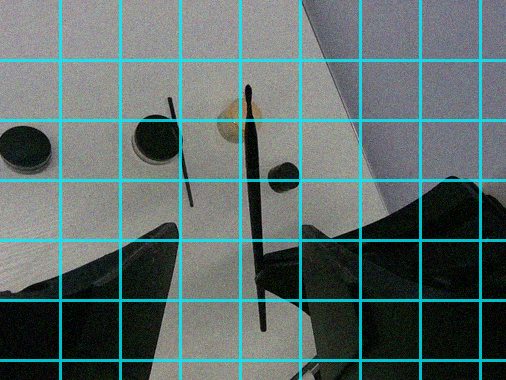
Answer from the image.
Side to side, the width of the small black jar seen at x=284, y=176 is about two inches.
